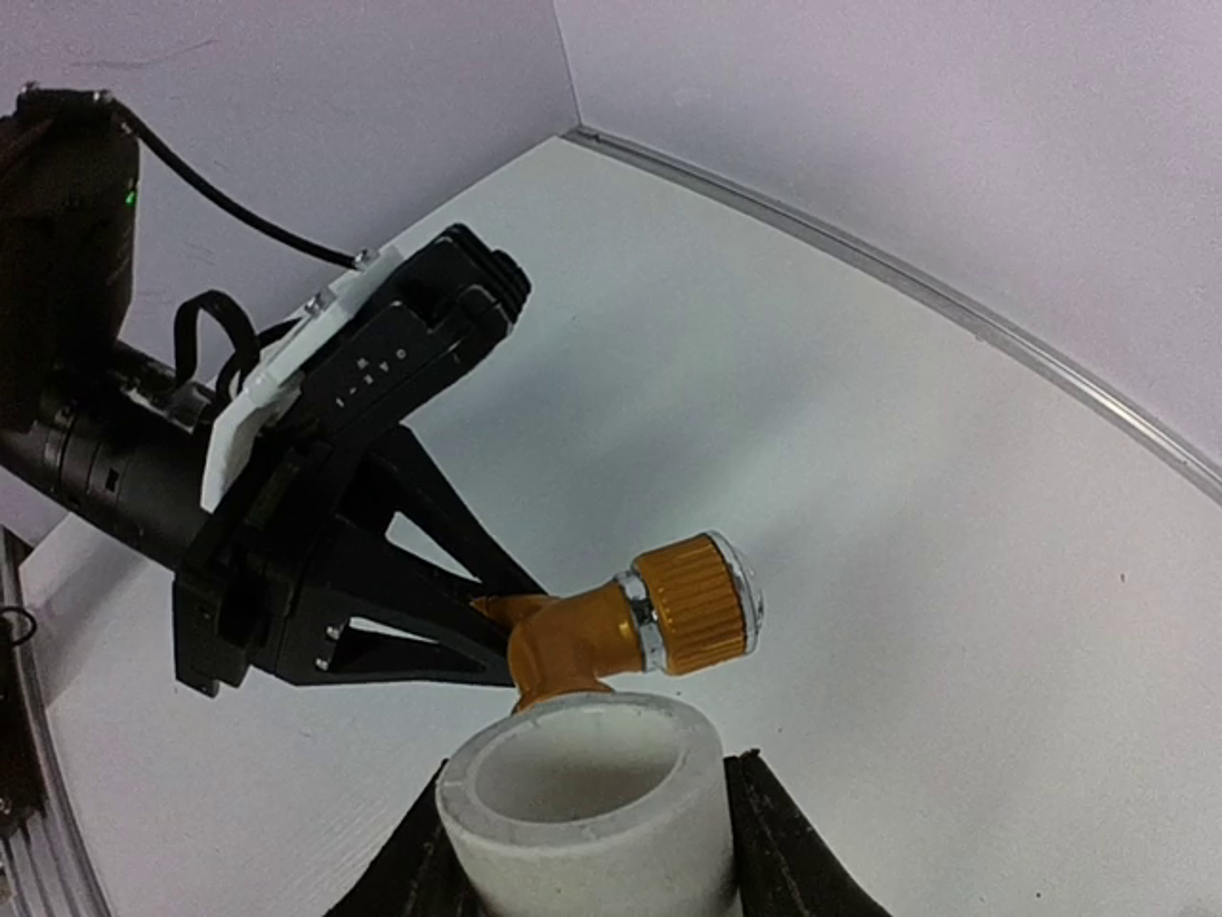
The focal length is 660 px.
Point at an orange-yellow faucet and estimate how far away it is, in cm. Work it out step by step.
Pixel: (680, 612)
Endpoints: (508, 659), (755, 585)
Size in the image = sqrt((755 - 508)**2 + (659 - 585)**2) = 258 px
True size ~ 7.2 cm
Distance = focal length * true size / size in the image = 660 * 7.2 / 258 = 18.4 cm
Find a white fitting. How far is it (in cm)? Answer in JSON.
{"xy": [545, 831], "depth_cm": 6.9}
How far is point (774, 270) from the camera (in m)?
0.469
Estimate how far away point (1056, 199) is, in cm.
32.7
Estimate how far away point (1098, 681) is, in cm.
26.6
